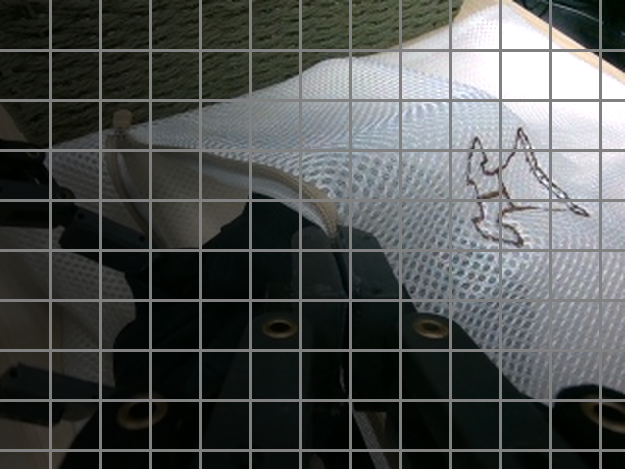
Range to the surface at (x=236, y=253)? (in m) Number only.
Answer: 0.159
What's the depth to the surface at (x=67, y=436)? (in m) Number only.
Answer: 0.194
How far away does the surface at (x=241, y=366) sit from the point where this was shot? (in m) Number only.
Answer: 0.063
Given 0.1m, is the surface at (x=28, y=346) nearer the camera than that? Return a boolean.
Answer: false
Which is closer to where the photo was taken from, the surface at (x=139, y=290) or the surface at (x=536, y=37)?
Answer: surface at (x=139, y=290)
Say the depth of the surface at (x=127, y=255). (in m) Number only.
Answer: 0.188
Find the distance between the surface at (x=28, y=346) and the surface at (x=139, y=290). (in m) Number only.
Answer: 0.079
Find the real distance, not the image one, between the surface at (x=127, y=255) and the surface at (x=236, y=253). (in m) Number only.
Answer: 0.062
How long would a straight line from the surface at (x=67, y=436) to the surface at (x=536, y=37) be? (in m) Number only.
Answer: 0.475
